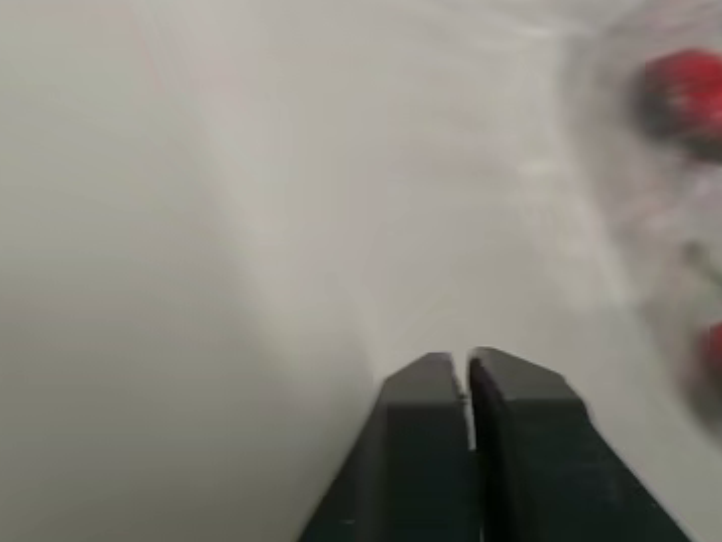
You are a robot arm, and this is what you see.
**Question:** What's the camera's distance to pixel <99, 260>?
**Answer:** ~0.117 m

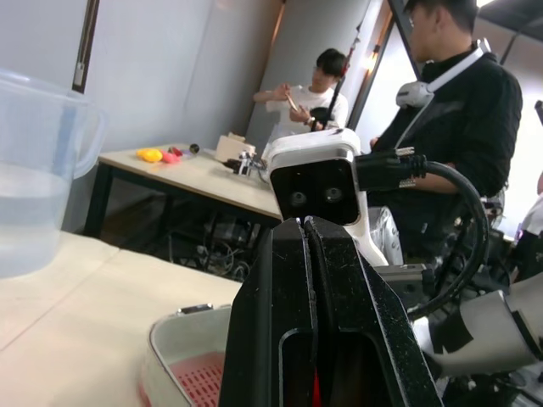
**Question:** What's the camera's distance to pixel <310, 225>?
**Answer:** ~0.086 m

